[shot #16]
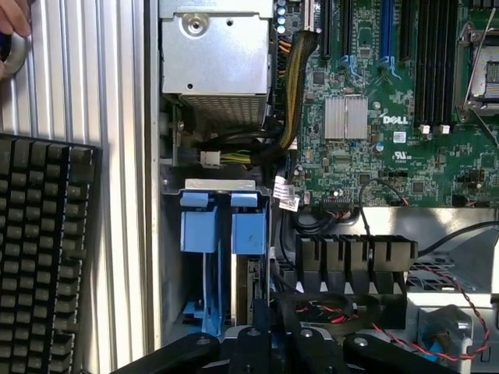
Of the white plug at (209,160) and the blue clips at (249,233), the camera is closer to the blue clips.
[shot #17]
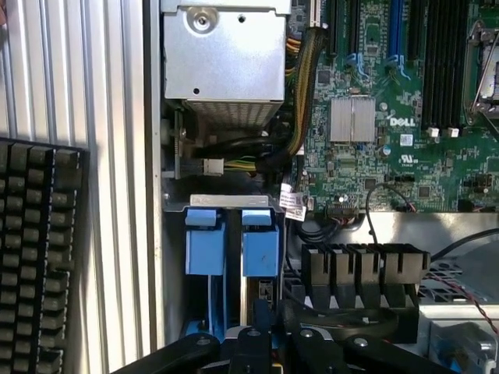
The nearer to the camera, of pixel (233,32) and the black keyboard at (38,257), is pixel (233,32).
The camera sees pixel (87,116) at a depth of 315mm.
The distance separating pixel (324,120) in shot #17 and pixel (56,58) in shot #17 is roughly 277mm.
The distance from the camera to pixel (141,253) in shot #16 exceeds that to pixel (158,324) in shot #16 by 173mm.
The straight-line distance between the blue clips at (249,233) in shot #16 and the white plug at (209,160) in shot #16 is 77mm.
